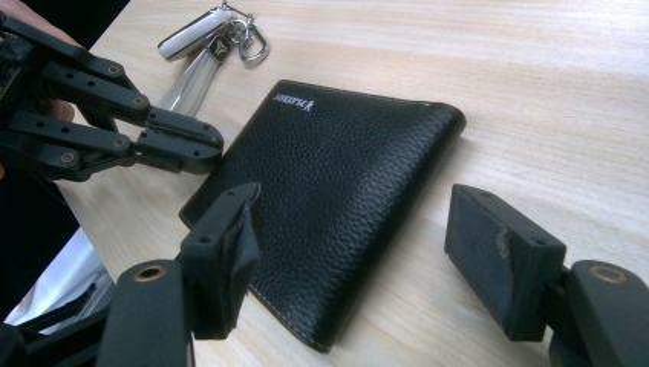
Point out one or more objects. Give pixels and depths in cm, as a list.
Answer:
- black wallet (337, 199): 13.3 cm

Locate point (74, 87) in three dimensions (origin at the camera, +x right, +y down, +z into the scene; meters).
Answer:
(-0.125, -0.048, 0.165)

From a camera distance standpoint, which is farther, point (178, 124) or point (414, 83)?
point (178, 124)

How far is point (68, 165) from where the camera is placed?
150 millimetres

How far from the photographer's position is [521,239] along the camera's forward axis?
0.07 m

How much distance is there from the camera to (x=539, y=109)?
0.406 feet

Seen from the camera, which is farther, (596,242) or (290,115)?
(290,115)

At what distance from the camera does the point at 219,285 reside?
0.07m

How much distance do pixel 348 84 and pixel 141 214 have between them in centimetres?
16.4

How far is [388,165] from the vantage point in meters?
0.13

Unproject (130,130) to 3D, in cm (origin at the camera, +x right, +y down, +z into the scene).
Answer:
(-16.7, -4.7, 28.7)

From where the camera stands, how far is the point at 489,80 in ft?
0.46

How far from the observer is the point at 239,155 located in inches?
6.91

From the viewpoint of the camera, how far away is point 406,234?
5.09 inches

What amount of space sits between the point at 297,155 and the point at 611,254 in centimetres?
11.8

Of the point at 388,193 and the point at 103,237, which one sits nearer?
the point at 388,193

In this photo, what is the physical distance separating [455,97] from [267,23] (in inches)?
6.50

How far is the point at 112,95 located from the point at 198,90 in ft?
0.25
